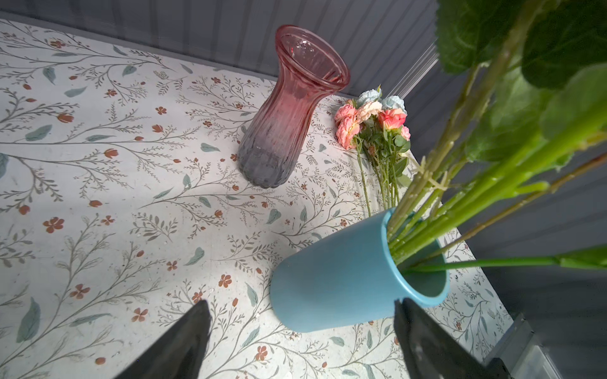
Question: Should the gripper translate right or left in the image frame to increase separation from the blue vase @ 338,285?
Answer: Left.

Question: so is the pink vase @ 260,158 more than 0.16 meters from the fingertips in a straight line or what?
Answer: Yes.

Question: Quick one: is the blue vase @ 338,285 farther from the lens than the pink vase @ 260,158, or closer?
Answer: Closer.

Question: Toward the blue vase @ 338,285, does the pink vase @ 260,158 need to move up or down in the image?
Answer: Down.

